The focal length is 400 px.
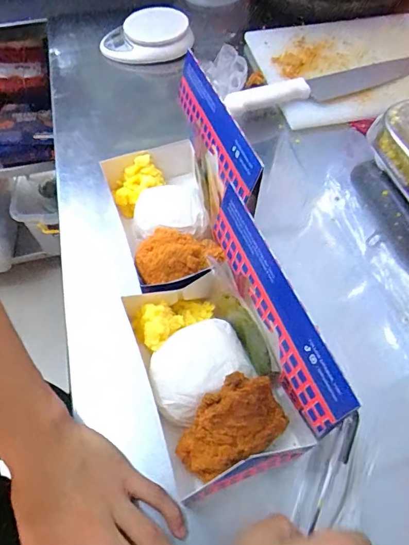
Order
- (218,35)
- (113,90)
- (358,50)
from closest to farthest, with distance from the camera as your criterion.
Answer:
(358,50) < (218,35) < (113,90)

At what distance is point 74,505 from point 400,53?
724 mm

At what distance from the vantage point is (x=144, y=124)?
3.620ft

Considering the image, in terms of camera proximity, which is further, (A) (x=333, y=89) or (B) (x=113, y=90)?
(B) (x=113, y=90)

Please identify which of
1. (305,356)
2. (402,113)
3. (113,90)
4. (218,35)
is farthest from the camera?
(113,90)

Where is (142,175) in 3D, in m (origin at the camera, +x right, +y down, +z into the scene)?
(-0.074, -0.116, 0.480)

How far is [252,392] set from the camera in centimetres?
31.0

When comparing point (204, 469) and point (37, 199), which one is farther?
point (37, 199)

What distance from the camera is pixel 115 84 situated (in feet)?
3.38

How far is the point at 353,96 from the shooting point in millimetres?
580

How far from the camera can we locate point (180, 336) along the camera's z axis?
1.200ft

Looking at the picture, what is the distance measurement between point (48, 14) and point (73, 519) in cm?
84.8

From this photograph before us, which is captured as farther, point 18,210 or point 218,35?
point 18,210

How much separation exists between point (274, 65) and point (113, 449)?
59.6cm

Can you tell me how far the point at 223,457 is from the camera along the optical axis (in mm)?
311

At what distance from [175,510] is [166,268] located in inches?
8.09

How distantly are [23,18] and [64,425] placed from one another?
0.81 meters

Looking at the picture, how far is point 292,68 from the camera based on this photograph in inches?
24.17

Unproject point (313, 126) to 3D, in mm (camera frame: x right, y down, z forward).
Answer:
(158, -211, 579)

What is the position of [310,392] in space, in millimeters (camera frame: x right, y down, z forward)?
(66, 74, 248)

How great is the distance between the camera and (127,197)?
1.562ft

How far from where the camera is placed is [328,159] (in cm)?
56.7

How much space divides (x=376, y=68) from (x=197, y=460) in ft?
1.98
